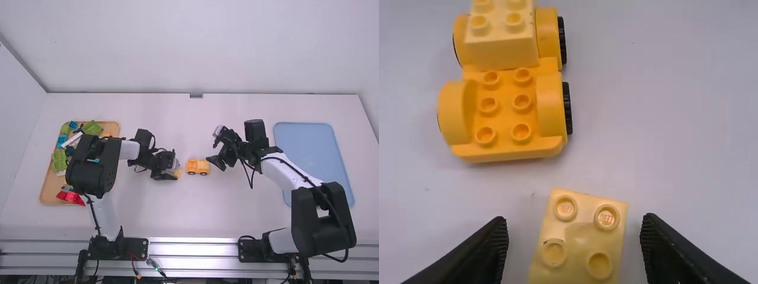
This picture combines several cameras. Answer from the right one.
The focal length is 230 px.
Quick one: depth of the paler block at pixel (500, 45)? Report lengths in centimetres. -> 10.8 centimetres
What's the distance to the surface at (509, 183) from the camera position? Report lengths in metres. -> 0.117 metres
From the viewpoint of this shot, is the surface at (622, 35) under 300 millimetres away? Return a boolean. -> true
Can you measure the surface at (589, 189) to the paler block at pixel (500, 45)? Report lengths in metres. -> 0.081 metres
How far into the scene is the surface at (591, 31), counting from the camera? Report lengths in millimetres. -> 160 millimetres
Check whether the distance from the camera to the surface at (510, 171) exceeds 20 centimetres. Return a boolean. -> false
